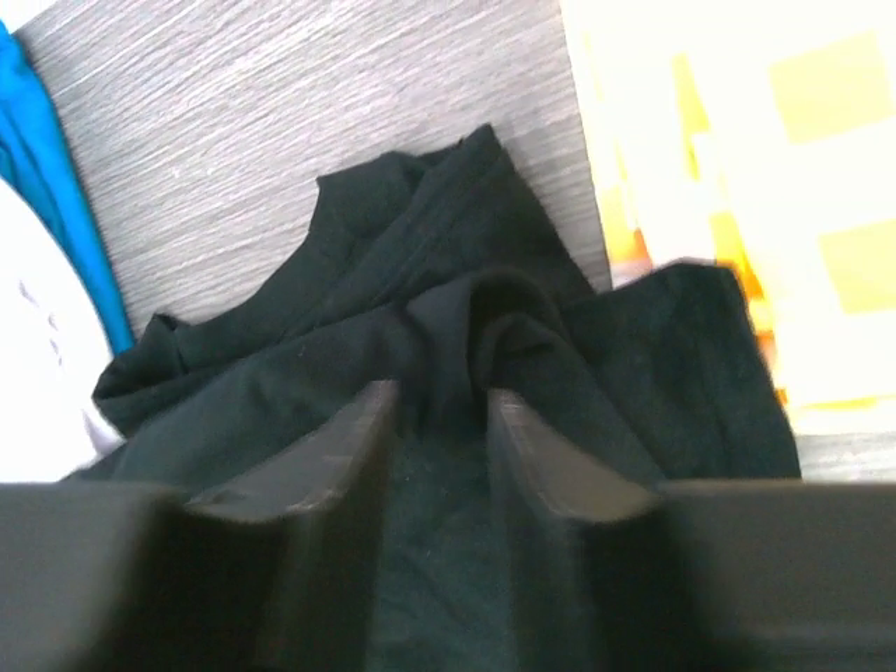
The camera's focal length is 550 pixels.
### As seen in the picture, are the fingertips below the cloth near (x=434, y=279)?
yes

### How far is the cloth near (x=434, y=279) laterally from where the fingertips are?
3mm left

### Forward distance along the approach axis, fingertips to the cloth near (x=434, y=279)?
approximately 53mm

